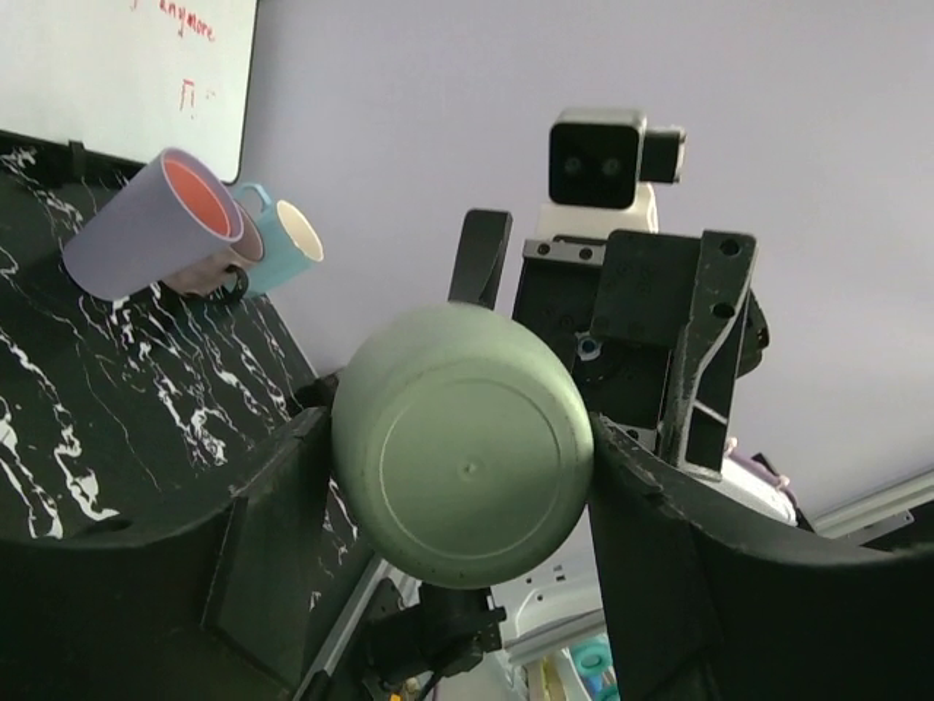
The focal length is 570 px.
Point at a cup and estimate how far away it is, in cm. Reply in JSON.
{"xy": [172, 215], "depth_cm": 43.4}
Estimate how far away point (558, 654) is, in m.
0.868
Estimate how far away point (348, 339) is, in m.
0.857
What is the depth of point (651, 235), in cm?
25.0
